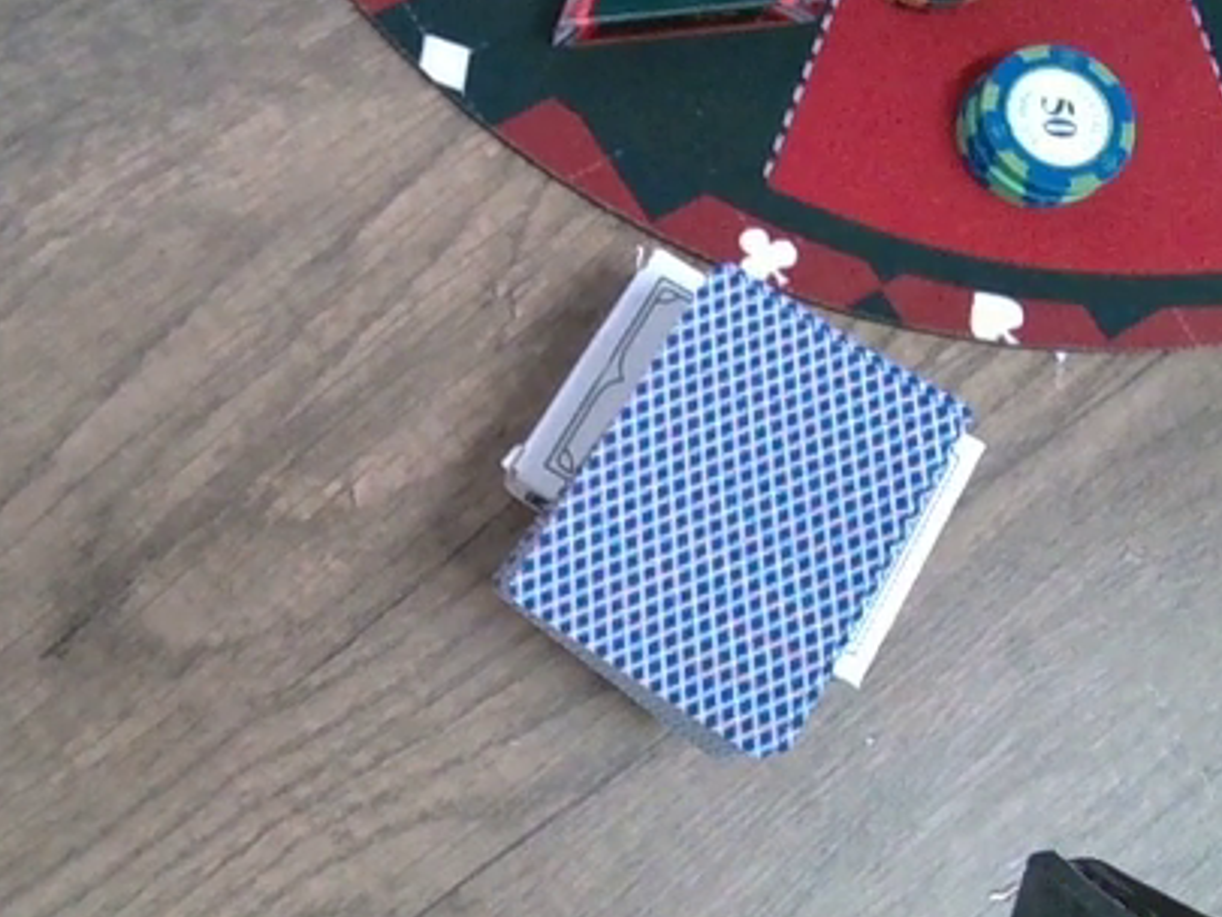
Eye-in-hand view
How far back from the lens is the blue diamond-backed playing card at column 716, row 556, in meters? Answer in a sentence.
The distance between the lens and the blue diamond-backed playing card at column 716, row 556 is 0.241 m.
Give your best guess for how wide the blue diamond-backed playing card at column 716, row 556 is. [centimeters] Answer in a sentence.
To fit around the blue diamond-backed playing card at column 716, row 556, the fingers should spread 6.3 cm.
